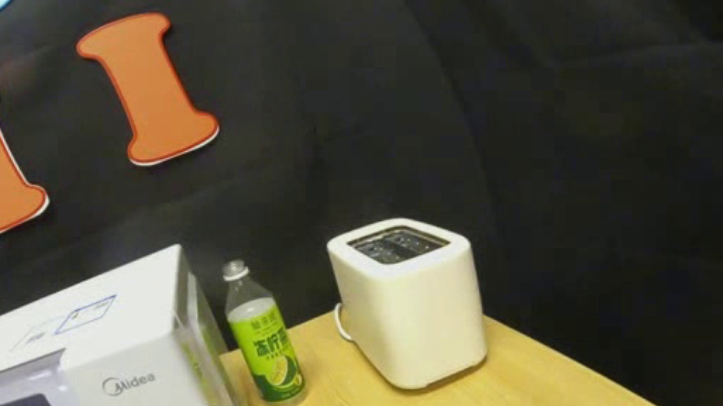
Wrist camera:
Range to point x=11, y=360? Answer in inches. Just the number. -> 9.4
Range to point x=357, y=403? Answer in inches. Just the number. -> 19.6
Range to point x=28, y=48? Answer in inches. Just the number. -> 24.9
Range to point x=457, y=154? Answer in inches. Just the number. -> 36.3
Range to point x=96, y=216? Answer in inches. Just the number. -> 27.2
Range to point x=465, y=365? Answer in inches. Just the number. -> 19.3
